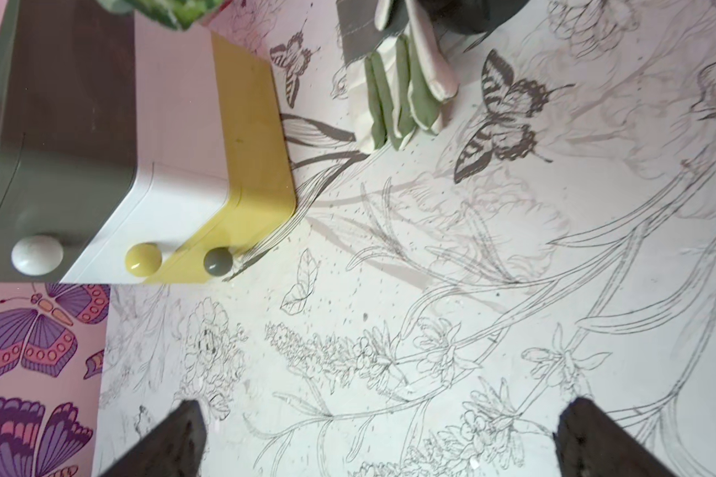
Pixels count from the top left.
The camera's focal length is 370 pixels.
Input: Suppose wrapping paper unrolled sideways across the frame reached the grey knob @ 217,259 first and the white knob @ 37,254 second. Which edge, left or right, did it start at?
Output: right
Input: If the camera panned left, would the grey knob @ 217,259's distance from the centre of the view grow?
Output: no
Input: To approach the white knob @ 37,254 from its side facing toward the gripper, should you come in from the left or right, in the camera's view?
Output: right
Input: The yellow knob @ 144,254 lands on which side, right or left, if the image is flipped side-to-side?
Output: right
